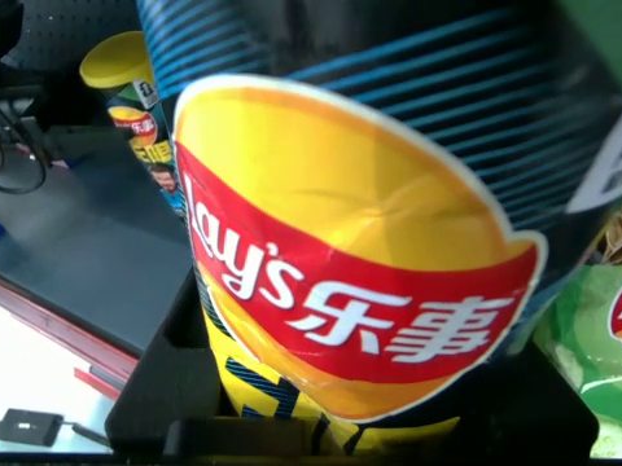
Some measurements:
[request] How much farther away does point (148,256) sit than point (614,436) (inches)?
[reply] 8.5 in
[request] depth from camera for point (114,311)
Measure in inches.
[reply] 16.8 in
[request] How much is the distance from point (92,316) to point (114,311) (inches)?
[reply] 0.9 in
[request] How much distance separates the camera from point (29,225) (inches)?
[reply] 20.4 in
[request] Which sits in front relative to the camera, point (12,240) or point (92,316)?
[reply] Point (92,316)
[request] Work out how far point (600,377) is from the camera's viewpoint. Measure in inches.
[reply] 9.4 in
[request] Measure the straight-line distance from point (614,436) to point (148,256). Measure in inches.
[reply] 16.7 in
